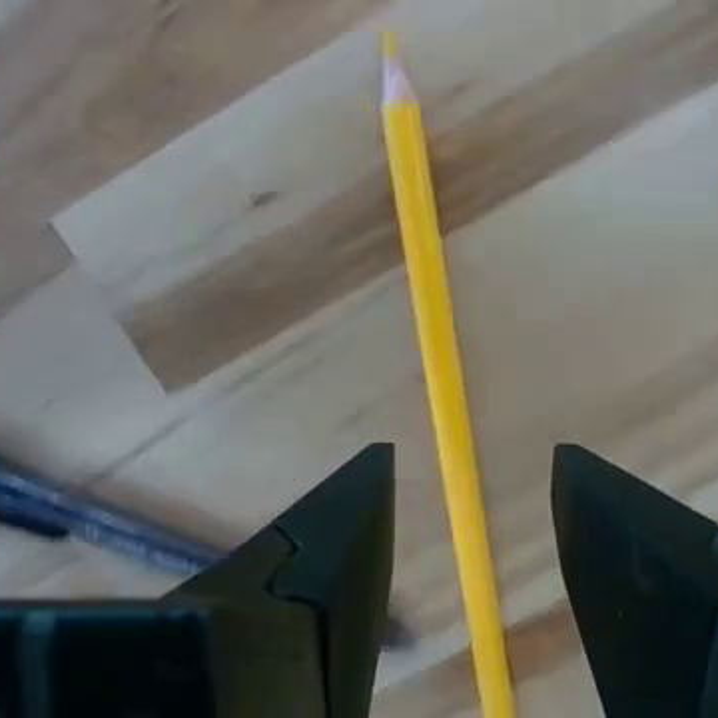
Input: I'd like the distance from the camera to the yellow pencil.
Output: 127 mm
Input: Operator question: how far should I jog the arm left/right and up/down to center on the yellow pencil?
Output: left 15 mm, then up 59 mm
